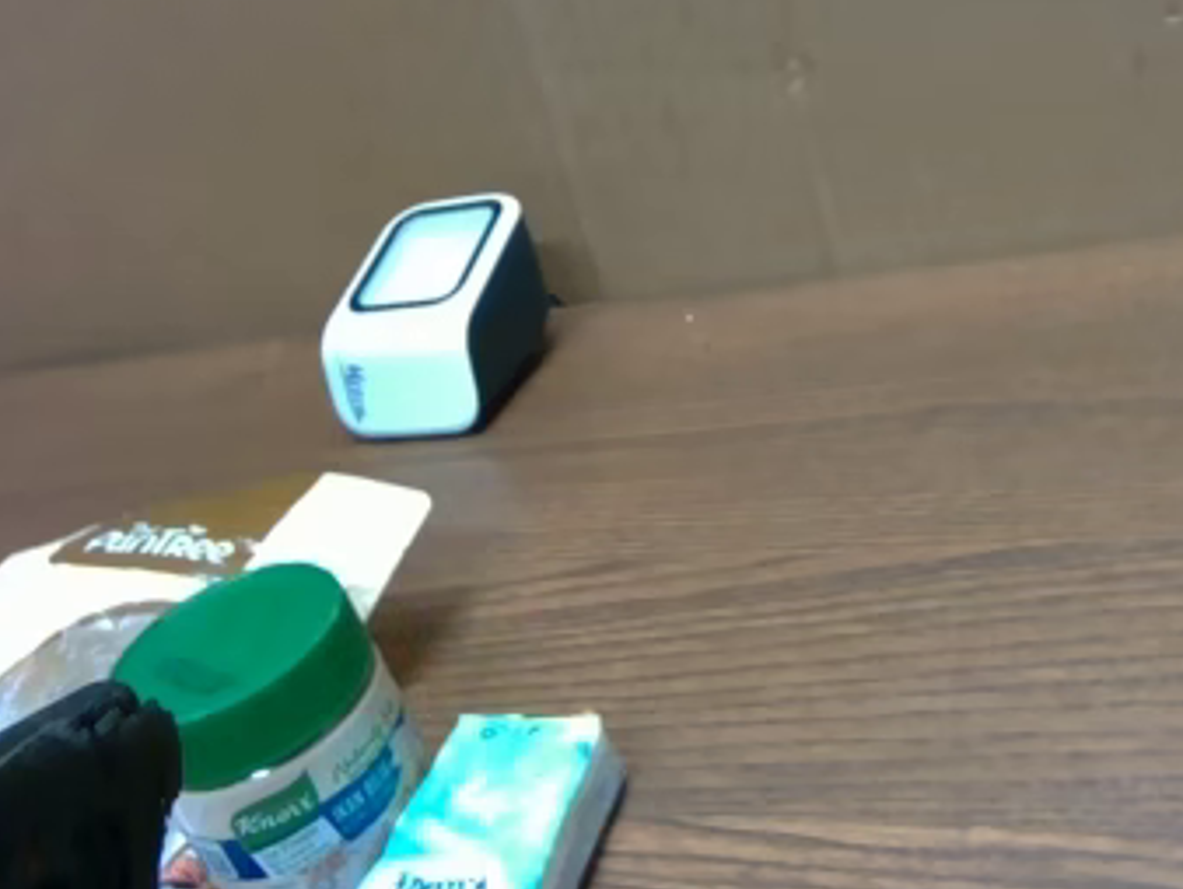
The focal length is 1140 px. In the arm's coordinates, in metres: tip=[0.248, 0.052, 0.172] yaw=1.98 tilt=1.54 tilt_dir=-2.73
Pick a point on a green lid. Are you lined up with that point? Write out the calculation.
Green lid: at (257, 656)
Spot straight below the gripper: below the picture
Error right in the picture ≈ -0.163 m
Error up in the picture ≈ 0.164 m
Picture right, in the arm's axes = (cos(yaw), sin(yaw)) = (cos(1.98), sin(1.98)) = (-0.398, 0.917)
Picture up, in the arm's axes = (-sin(yaw), cos(yaw)) = (-0.917, -0.398)
Move = error right · picture right + error up · picture up = -0.163 · (-0.398, 0.917) + 0.164 · (-0.917, -0.398) = (-0.086, -0.215) m
Goal = tip + move = (0.248, 0.052) + (-0.086, -0.215) = (0.162, -0.163) m
Distance to move = √((-0.086)² + (-0.215)²) = 0.232 m
Lined up (within 0.02 m)? 0.232 ≥ 0.02, so no
